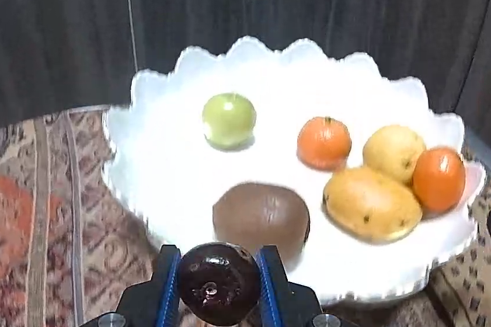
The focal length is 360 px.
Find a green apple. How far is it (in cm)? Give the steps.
Pixel: (228, 121)
Edge pixels: (228, 93), (228, 150)
Apparent size = 150 - 93 = 57 px
Actual size ≈ 5.0 cm
Distance from the camera = focal length · actual size / apparent size = 360 · 5.0 / 57 = 31.6 cm
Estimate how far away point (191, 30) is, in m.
0.685
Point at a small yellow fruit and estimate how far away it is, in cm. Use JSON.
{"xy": [393, 152], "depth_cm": 24.7}
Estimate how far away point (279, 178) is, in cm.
29.4
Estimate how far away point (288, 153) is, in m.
0.316
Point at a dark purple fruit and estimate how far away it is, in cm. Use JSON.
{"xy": [219, 284], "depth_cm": 10.1}
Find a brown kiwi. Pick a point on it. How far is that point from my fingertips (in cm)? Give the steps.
Where the fingertips would meet: at (217, 257), depth ≈ 13.1 cm
Brown kiwi: at (261, 219), depth ≈ 20.3 cm
Forward = object depth - fingertip depth = 20.3 - 13.1 = 7.2 cm
Right of the fingertips ≈ 2.5 cm
Down from the fingertips ≈ -0.3 cm
Total distance = √(forward² + right² + down²) = √(7.2² + 2.5² + (-0.3)²) = 7.6 cm
